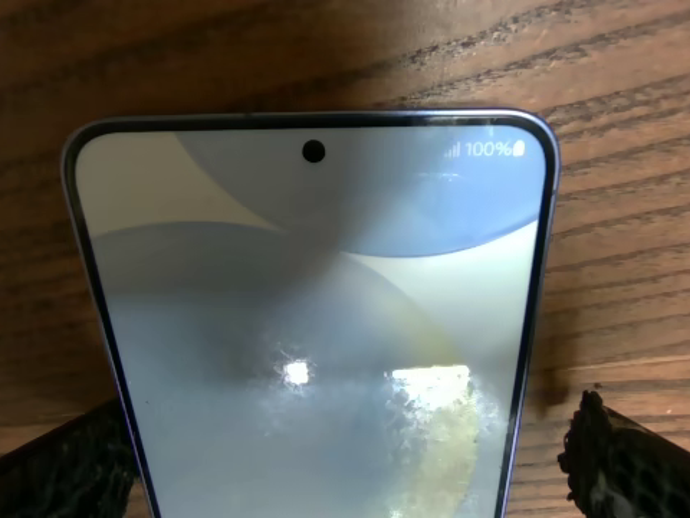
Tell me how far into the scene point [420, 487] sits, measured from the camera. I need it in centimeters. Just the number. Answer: 9.7
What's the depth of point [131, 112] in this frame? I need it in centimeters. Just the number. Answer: 7.5
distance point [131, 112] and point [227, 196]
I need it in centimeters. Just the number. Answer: 2.0
